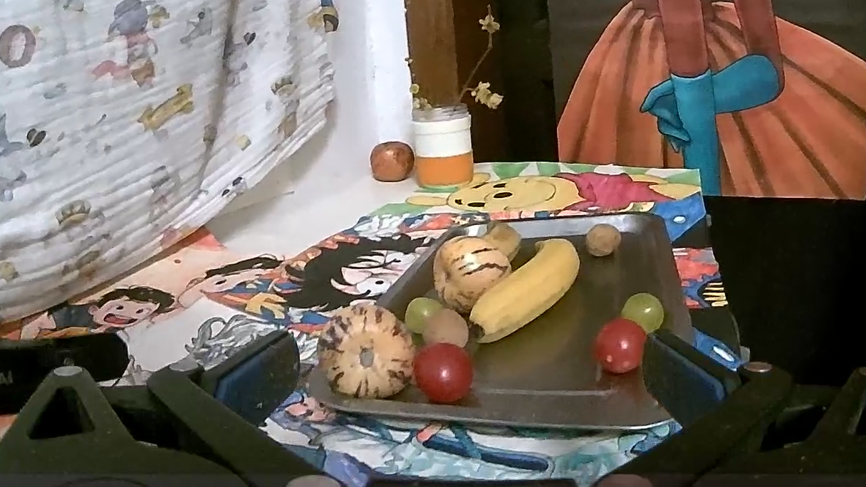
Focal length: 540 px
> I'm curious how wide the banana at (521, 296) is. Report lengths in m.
0.032 metres.
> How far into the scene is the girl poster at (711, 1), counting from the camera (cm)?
78.5 centimetres.
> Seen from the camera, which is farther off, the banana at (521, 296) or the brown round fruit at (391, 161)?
The brown round fruit.
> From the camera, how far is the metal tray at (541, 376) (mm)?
273 millimetres.
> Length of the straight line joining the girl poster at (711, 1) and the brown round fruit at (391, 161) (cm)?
59.2 centimetres.
